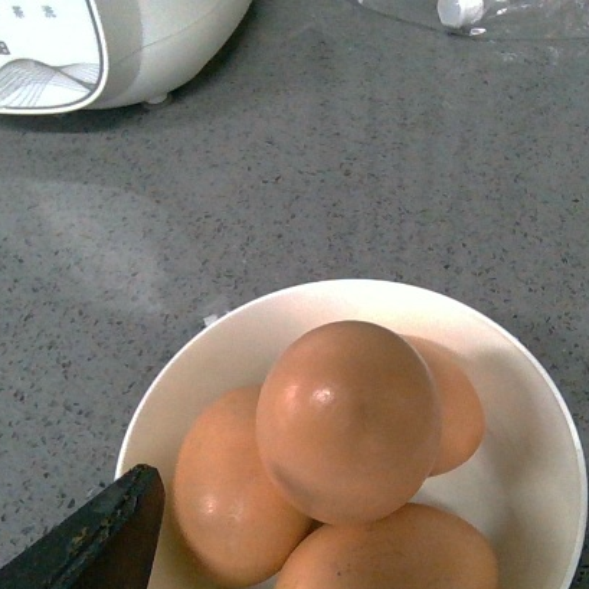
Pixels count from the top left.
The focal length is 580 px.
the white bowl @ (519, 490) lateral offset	Right 42mm
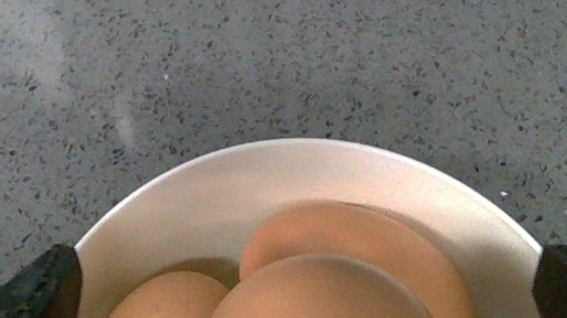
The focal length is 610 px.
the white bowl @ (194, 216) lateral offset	Left 21mm
